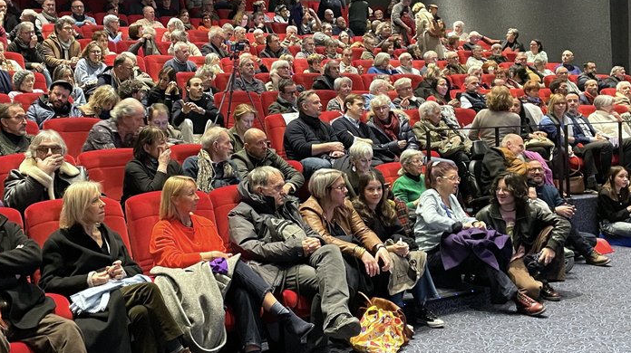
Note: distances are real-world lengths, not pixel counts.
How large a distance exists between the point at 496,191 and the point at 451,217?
41 centimetres

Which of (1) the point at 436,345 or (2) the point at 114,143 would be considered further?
(2) the point at 114,143

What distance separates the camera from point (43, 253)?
2.62m

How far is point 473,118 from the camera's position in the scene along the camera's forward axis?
5852mm

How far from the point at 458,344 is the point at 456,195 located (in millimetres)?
1545

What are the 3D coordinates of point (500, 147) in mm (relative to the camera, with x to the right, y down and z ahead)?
(1101, -173, 4584)

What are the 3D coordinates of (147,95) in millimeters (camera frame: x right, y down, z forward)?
(-1109, -534, 4912)

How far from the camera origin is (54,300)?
2.45m

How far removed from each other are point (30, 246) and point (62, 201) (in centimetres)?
42

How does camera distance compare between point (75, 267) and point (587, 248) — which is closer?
point (75, 267)

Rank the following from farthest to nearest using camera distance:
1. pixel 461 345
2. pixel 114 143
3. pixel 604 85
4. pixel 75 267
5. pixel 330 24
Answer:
pixel 330 24, pixel 604 85, pixel 114 143, pixel 461 345, pixel 75 267

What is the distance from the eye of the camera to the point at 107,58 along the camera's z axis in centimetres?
589

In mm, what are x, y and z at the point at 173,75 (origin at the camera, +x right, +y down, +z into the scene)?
(-989, -703, 5192)

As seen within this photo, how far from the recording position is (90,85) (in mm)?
5145

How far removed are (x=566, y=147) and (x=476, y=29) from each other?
7025mm

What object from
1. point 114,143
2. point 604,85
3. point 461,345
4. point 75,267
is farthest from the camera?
point 604,85

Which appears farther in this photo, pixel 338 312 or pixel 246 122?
pixel 246 122

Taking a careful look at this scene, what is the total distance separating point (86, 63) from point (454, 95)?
320 cm

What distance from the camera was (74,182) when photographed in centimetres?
289

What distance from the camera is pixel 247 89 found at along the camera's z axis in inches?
211

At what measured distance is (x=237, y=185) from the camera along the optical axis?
11.4 feet

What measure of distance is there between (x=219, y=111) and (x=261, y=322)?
240 cm

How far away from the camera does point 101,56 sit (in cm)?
553
